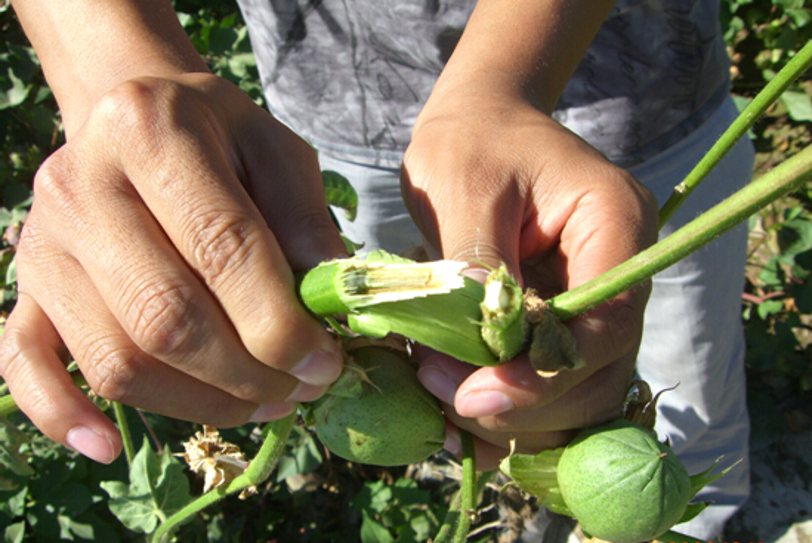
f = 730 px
Estimate the real-world distance between the green leaf @ (148, 490) and the green unripe fruit @ (382, 415). Use millimetres.
99
Please work out how wide the green leaf @ (148, 490) is. Use millimetres.
27
Which is the more distant of the green leaf @ (148, 490) and the green unripe fruit @ (382, 415)?
green leaf
The green unripe fruit @ (382, 415) width, in millimetres?
33
